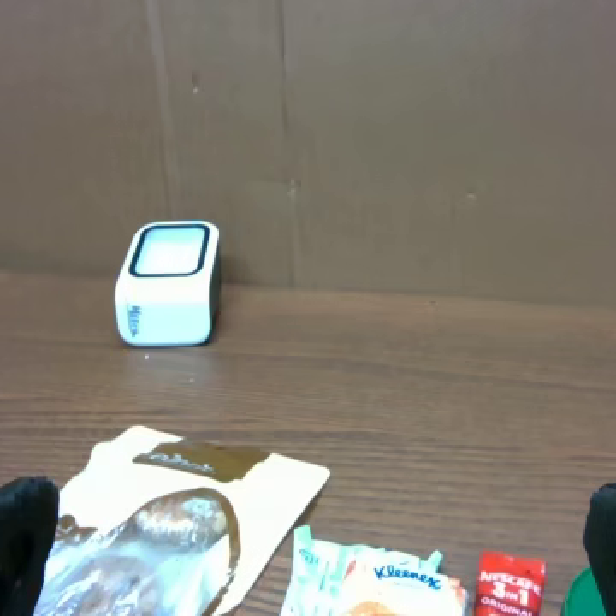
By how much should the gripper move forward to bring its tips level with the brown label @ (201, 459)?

22.9 cm

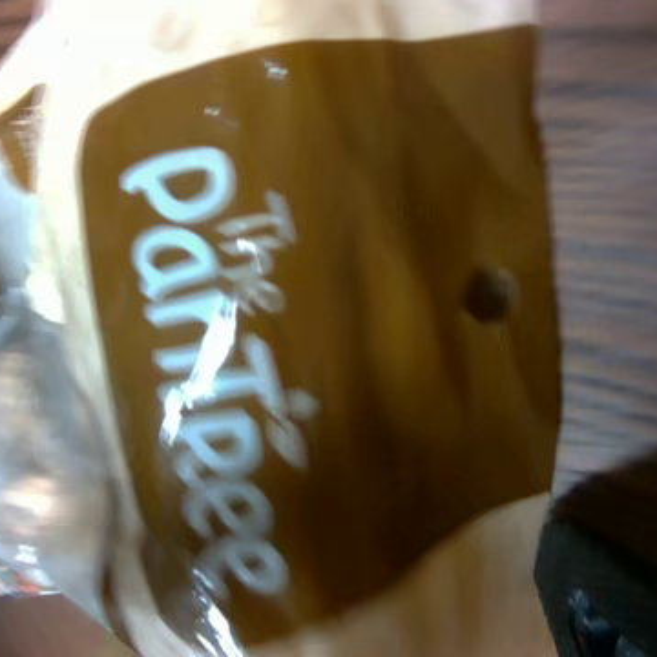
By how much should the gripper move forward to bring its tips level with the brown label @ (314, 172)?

1.9 cm

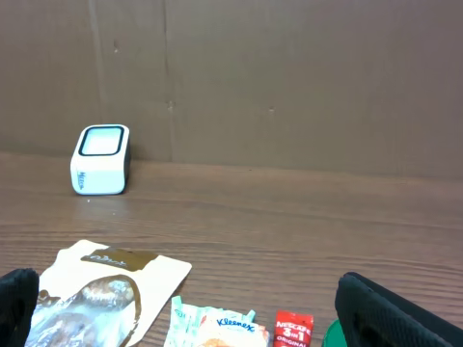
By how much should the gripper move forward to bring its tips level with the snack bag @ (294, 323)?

13.0 cm

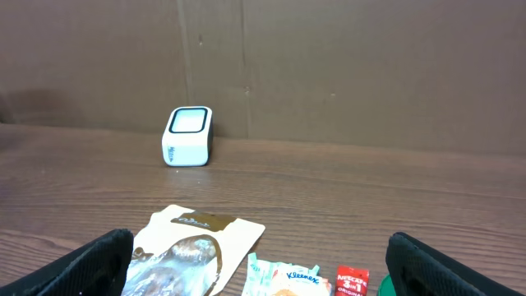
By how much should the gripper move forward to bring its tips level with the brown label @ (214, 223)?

22.3 cm

